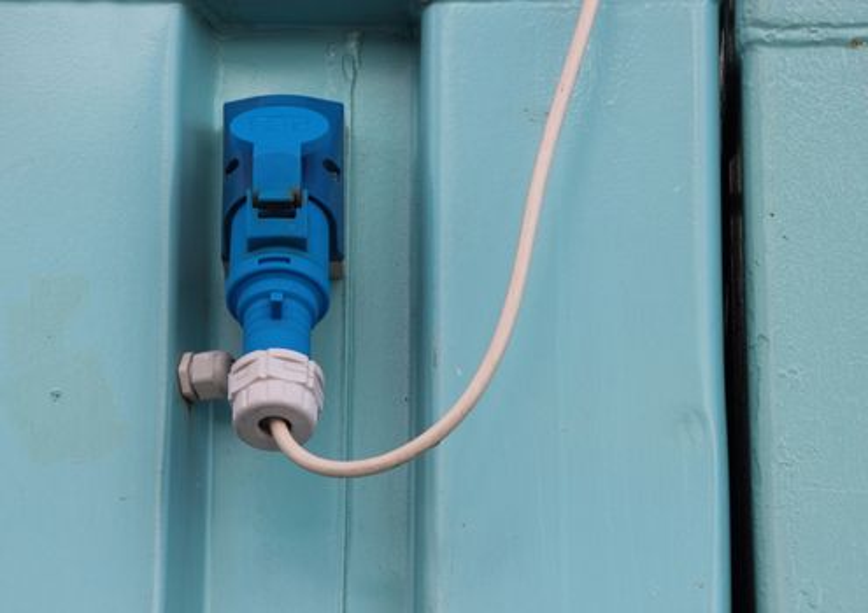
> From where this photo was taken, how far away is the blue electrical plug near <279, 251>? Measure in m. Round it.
1.4 m
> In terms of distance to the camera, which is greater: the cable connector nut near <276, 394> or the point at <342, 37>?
the point at <342, 37>
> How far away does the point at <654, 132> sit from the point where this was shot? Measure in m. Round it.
1.4 m
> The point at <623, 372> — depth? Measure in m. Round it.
1.4 m
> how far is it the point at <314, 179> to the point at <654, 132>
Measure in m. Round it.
0.2 m
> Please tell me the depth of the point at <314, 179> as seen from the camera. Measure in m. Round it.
1.4 m
